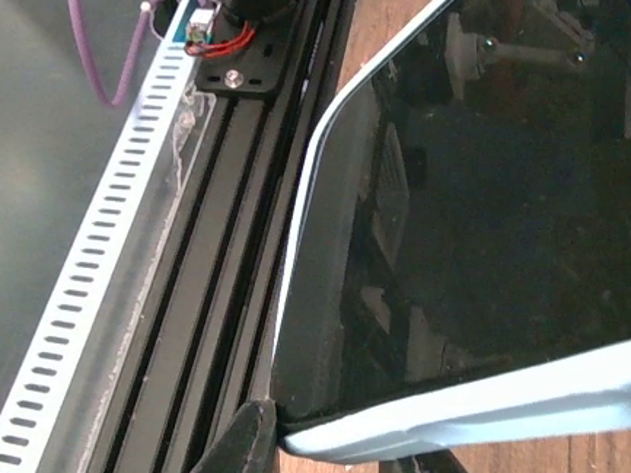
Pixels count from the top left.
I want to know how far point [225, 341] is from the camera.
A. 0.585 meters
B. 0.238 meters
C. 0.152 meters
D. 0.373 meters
D.

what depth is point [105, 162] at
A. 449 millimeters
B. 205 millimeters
A.

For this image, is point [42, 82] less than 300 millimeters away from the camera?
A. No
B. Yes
A.

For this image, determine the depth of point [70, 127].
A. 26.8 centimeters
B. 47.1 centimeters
B.

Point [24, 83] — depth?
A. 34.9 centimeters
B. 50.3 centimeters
B.

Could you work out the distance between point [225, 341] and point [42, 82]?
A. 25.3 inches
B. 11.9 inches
B.

